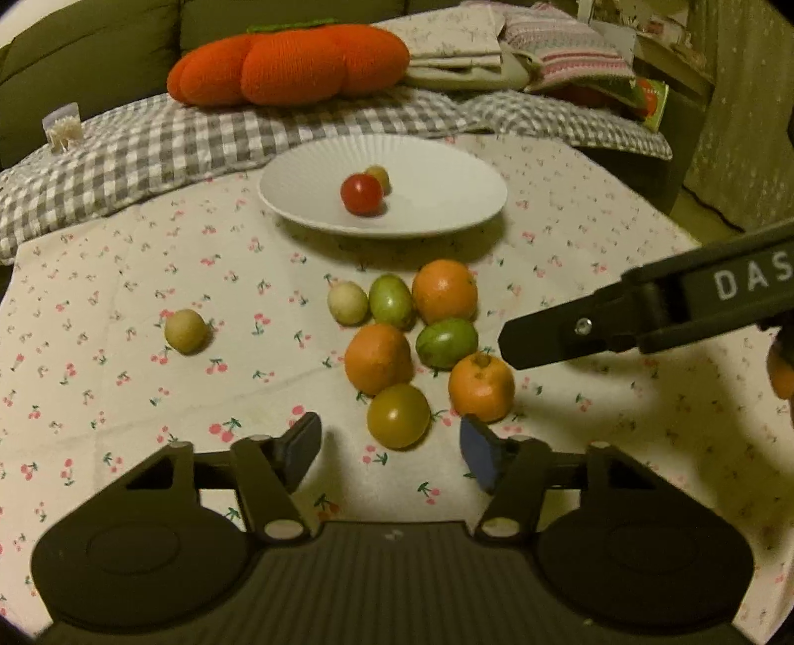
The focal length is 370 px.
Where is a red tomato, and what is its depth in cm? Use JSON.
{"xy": [362, 193], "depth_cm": 29.2}
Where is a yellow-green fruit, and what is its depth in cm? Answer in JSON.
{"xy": [186, 328], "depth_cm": 19.7}
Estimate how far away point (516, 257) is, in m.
0.28
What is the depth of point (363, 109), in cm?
42.4
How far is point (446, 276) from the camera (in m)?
0.21
